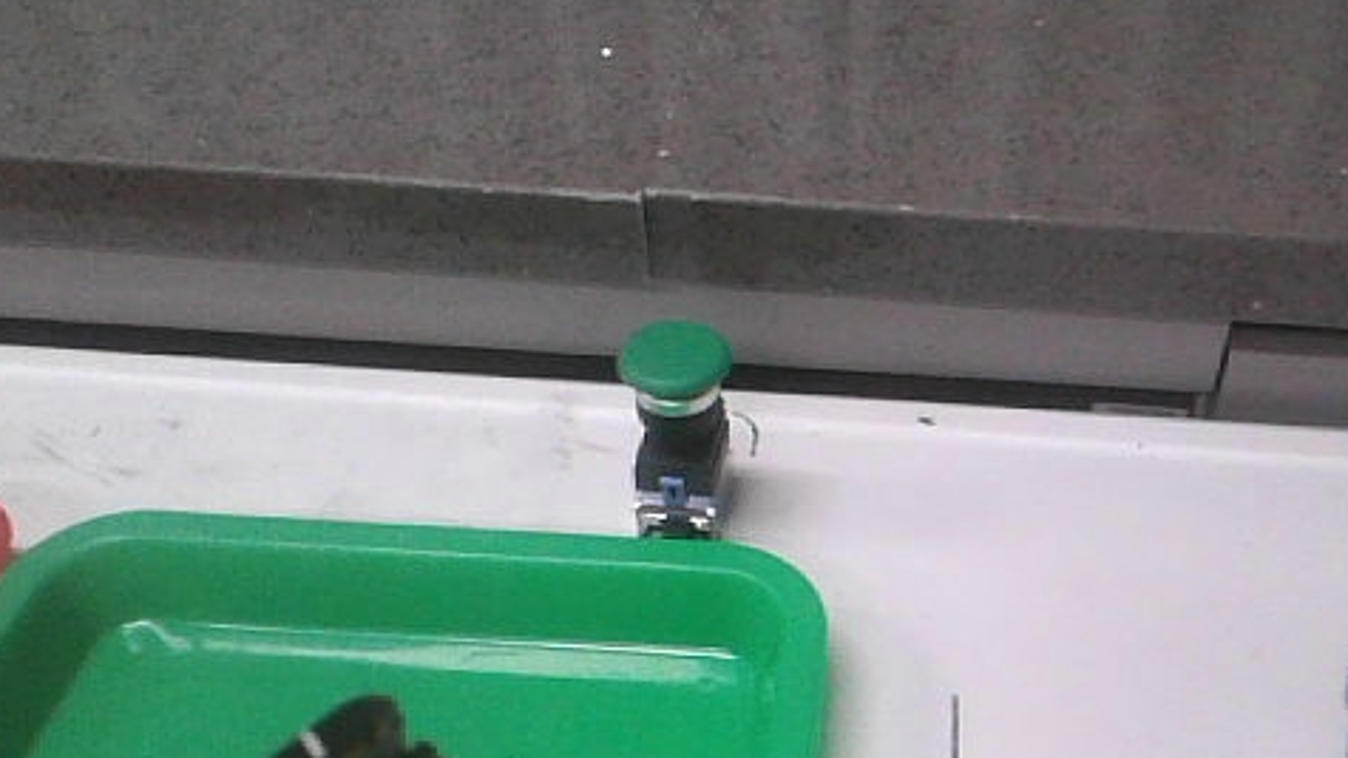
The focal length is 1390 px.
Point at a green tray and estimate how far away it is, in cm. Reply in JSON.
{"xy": [620, 694], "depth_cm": 45.2}
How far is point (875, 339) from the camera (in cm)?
56.3
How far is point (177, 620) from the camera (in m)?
0.466
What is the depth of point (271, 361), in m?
0.586
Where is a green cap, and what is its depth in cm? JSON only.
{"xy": [676, 359], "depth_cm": 46.9}
